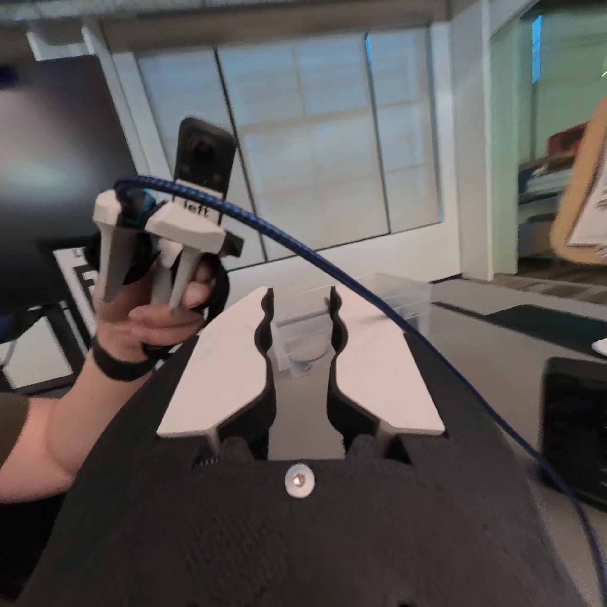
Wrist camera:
depth from camera for the point at <572, 363>
Use metres.

0.18

Say the depth of the black hub at pixel <578, 423>. Use metres.

0.18

Report the depth value at the point at <23, 124>. Use metres.

1.07

Which of the point at <288, 288> and the point at <179, 368> is the camera farther from?

point at <288, 288>

How far back from the lens is the point at <472, 222>, in metres?

3.03

How far does the point at <531, 107> lie from the point of view of this shot, in metres?

3.16

I'm wondering how far the point at <572, 363> is from the black hub at pixel <578, 423>. Use metres.

0.04

Looking at this photo, what's the depth of the point at <285, 294>, in metres?

2.94

